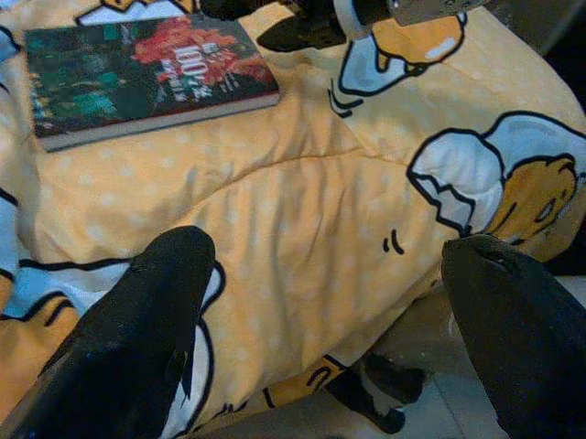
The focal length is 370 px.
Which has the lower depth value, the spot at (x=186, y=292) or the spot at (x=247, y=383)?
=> spot at (x=186, y=292)
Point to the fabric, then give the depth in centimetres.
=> (x=302, y=238), 31.6 centimetres
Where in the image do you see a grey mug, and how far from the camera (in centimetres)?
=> Not in this picture
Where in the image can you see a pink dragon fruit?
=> Not visible
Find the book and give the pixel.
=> (x=137, y=77)
